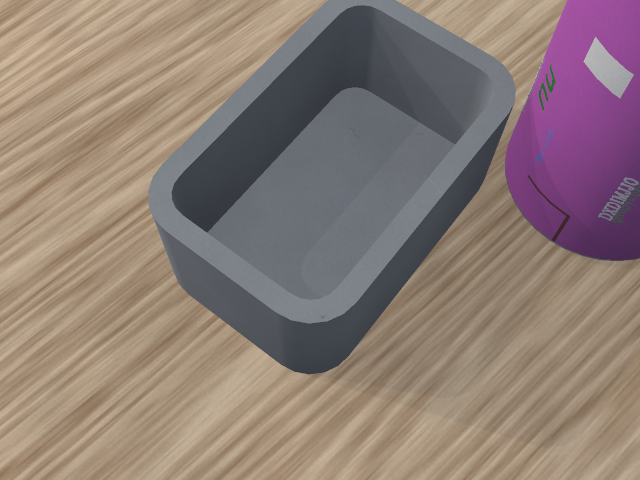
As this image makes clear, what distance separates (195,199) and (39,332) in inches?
2.61

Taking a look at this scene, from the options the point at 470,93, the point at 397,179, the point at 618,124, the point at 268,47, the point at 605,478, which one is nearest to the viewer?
the point at 618,124

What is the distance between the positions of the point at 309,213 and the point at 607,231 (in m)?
0.10

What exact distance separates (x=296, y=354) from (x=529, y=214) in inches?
3.64

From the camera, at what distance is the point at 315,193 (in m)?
0.27

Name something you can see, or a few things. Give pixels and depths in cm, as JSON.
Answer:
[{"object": "tray", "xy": [330, 177], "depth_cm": 27.4}]

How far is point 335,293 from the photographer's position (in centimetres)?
20.9

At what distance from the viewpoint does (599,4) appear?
0.19 metres

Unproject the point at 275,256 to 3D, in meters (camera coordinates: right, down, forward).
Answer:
(-0.015, 0.005, 0.261)

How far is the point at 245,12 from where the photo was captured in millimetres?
310

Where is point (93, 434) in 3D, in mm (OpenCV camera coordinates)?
(-68, 58, 237)

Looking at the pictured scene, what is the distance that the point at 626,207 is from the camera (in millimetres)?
230

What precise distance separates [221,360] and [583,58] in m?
0.14

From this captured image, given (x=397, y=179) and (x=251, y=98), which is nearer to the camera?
(x=251, y=98)

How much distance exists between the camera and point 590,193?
9.12 inches

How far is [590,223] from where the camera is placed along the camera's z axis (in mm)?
243

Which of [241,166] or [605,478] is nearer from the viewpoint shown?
[605,478]

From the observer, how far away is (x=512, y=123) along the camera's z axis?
0.29m
